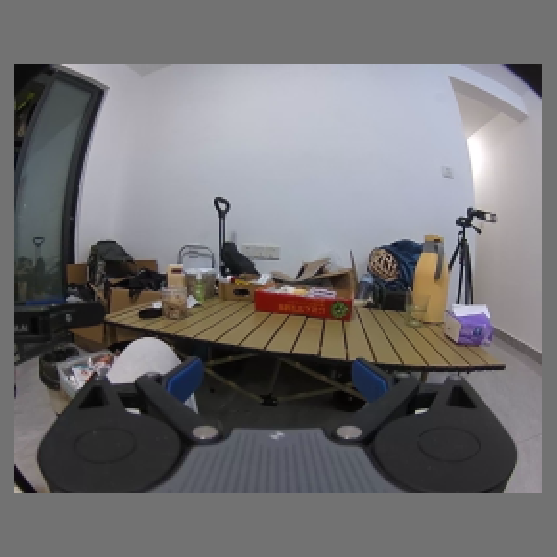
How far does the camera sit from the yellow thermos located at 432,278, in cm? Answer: ~73 cm
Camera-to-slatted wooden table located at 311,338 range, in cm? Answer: ~60 cm
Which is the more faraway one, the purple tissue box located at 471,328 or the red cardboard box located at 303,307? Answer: the red cardboard box
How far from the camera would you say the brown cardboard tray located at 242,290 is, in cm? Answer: ~102 cm
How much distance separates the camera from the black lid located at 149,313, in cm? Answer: ~71 cm
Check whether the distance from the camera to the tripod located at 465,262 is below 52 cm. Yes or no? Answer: no
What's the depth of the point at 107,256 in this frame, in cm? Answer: ~151 cm
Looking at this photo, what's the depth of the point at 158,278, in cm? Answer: ~131 cm
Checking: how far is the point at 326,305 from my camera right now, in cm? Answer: ~78 cm
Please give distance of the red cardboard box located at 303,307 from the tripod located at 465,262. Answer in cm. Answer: ~104 cm
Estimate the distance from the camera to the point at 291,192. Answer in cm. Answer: ~149 cm
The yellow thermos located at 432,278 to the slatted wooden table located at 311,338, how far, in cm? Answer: ~49 cm
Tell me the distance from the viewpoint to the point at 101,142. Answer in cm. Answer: ~142 cm
